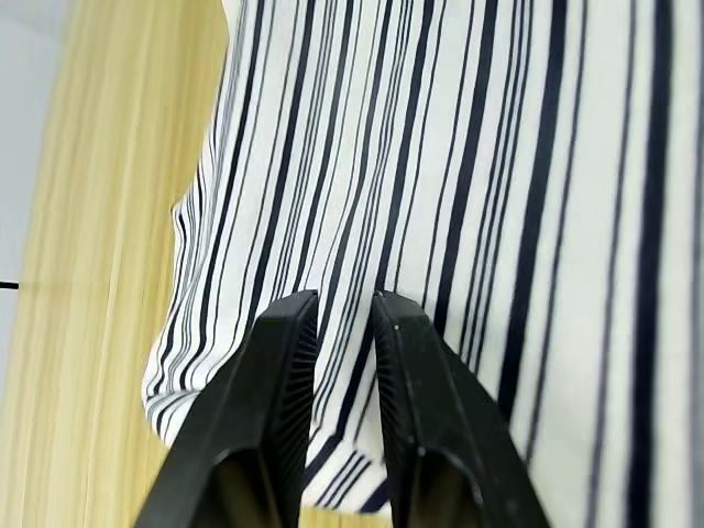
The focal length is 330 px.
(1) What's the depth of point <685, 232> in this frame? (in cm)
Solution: About 6.8 centimetres.
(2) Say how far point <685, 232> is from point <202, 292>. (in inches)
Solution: About 7.0 inches.
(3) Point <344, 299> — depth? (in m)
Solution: About 0.116 metres.
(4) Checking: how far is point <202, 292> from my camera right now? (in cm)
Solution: About 16.9 centimetres.
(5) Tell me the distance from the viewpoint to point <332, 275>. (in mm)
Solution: About 122 millimetres.
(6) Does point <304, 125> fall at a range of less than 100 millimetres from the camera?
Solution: No.
